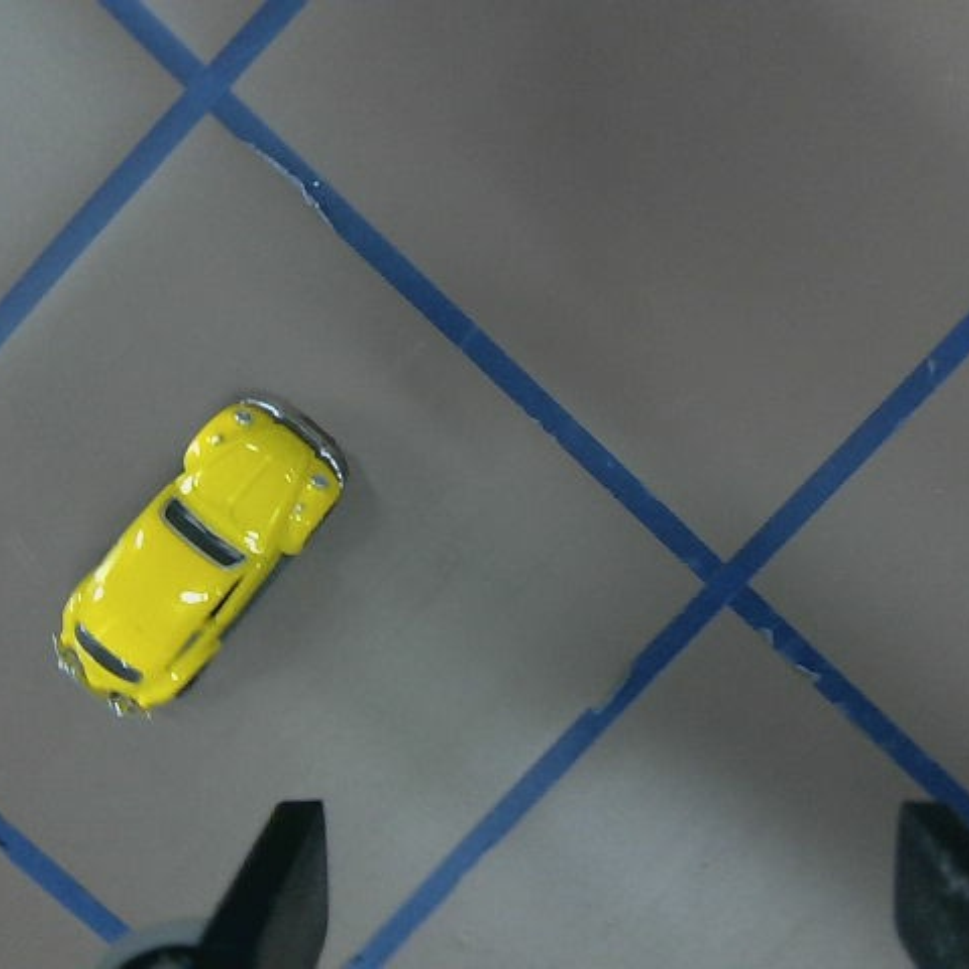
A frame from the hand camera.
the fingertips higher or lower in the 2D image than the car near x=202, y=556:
lower
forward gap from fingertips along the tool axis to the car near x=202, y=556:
13 centimeters
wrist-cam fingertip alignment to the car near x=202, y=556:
left 11 centimeters and up 2 centimeters
